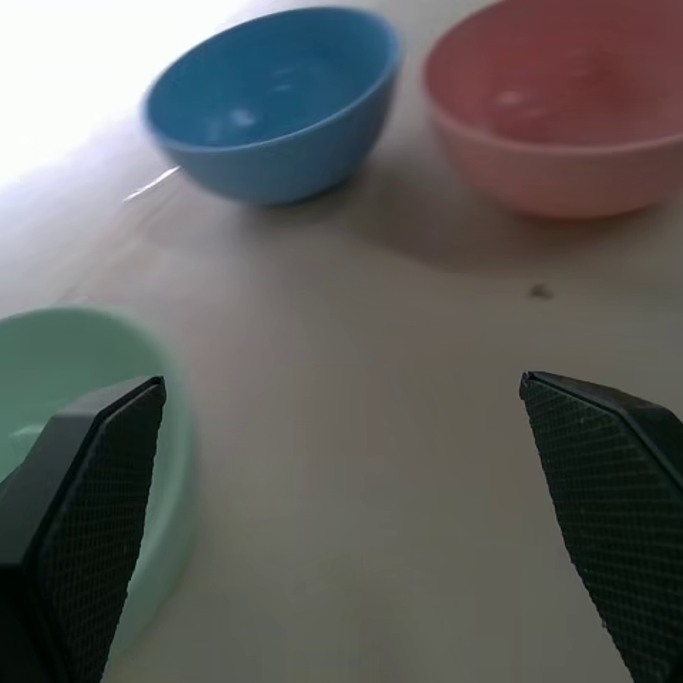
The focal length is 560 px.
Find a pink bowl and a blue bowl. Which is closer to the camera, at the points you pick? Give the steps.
Pink bowl: at (621, 71), depth ~ 25.4 cm
Blue bowl: at (272, 110), depth ~ 31.9 cm
Comparison: 25.4 < 31.9
Closer to the camera: pink bowl
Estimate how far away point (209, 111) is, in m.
0.311
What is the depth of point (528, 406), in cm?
10.1
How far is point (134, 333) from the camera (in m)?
0.194
